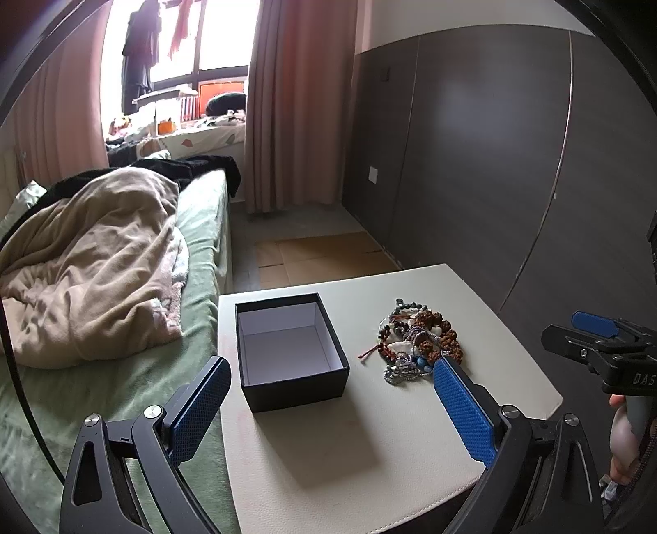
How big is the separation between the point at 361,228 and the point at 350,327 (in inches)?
50.94

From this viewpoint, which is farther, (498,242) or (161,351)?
(498,242)

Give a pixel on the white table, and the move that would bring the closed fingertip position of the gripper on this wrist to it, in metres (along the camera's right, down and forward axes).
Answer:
(370,444), offset (0.040, 0.125, 0.087)

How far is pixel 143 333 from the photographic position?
10.73 inches

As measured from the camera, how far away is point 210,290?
408 mm

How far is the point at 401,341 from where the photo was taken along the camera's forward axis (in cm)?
33.1

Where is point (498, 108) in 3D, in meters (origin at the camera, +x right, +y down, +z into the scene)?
(0.523, -0.550, 0.510)

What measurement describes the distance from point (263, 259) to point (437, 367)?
120.9 cm

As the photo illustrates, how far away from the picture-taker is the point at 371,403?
257 millimetres

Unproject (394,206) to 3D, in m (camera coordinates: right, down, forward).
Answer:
(0.320, -0.394, 1.204)

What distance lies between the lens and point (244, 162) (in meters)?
1.339

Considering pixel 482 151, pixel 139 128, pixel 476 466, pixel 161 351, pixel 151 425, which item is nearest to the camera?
pixel 151 425

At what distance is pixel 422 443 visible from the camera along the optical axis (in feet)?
0.707

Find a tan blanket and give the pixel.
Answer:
[90, 263]

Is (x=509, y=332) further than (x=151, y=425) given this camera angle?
Yes

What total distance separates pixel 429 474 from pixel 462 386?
190mm

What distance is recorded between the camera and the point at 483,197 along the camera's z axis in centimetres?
68.9

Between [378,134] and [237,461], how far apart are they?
144.9 centimetres

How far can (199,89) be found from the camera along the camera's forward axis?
148.5 centimetres
